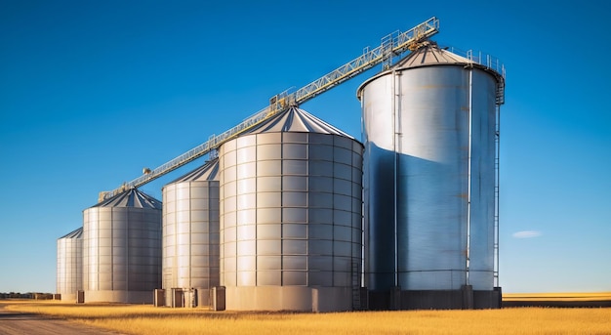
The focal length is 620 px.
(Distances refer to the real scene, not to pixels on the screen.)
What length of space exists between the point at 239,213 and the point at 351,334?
23201 mm

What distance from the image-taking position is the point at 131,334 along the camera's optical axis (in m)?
29.8

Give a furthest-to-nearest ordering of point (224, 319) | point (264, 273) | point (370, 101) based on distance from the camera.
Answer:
point (370, 101)
point (264, 273)
point (224, 319)

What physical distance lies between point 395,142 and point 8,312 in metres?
40.6

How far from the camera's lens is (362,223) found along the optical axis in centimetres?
5878

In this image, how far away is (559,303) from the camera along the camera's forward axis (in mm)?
75188

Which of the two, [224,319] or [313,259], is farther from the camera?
[313,259]

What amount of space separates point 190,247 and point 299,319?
99.4ft

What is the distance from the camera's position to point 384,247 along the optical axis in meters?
56.8

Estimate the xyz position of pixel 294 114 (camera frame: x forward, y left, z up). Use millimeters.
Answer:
(55531, 1005, 4721)

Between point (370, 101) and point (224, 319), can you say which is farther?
point (370, 101)

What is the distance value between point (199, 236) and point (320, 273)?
71.5 feet

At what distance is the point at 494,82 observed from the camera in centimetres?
5912

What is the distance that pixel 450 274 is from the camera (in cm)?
5309

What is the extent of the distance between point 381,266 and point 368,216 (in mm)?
4973

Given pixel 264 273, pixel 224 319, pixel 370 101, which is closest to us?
pixel 224 319

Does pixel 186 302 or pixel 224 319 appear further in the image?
pixel 186 302

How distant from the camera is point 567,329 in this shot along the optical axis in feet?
101

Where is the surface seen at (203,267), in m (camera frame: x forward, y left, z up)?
(65.75, 10.82, -10.56)

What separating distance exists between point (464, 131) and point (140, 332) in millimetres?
35077

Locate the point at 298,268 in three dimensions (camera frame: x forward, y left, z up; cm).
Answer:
(4828, 57, -783)

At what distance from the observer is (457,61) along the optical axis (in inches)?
2231

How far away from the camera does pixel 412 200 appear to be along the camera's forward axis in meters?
55.0
